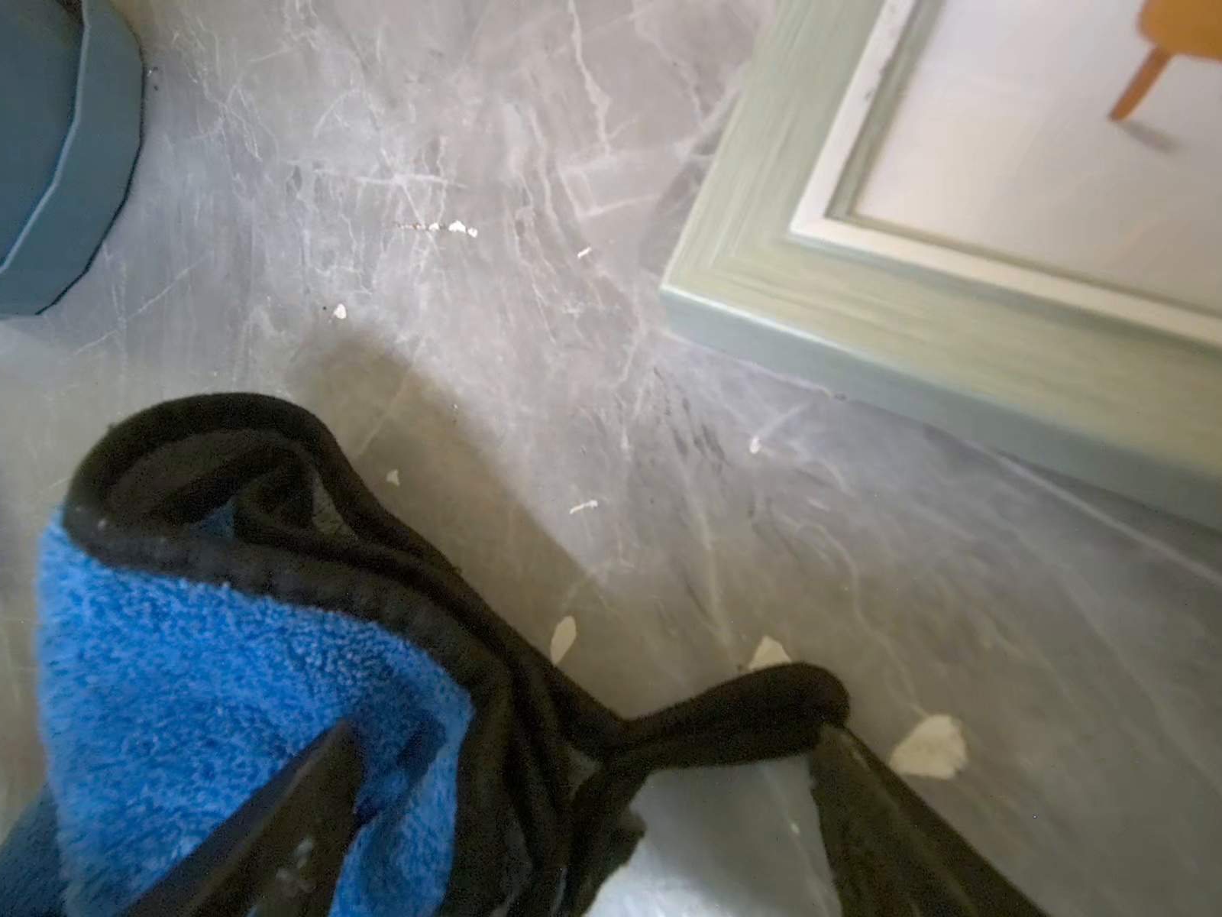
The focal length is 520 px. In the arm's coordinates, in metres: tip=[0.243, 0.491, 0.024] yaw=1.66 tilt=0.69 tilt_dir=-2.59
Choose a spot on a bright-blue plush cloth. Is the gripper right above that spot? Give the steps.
Bright-blue plush cloth: at (196, 679)
Spot straight below the gripper: (583, 731)
Offset right in the picture ~ -0.061 m
Offset up in the picture ~ 0.012 m
Picture right, in the arm's axes = (cos(yaw), sin(yaw)) = (cos(1.66), sin(1.66)) = (-0.089, 0.996)
Picture up, in the arm's axes = (-sin(yaw), cos(yaw)) = (-0.996, -0.089)
Move = offset right * picture right + offset up * picture up = -0.061 * (-0.089, 0.996) + 0.012 * (-0.996, -0.089) = (-0.007, -0.062) m
Goal = tip + move = (0.243, 0.491) + (-0.007, -0.062) = (0.236, 0.429) m
Distance to move = sqrt((-0.007)**2 + (-0.062)**2) = 0.062 m
Lined up (within 0.02 m)? 0.062 >= 0.02, so no
